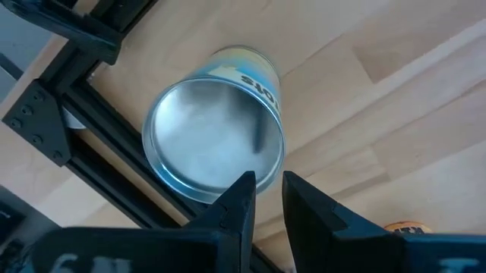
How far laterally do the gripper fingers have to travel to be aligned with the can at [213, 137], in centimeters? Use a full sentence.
With respect to the gripper tips, the lateral displacement of the can at [213, 137] is 2.5cm to the left.
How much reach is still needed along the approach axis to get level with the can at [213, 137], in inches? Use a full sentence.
To be level with the can at [213, 137], the gripper must still advance 0.6in.
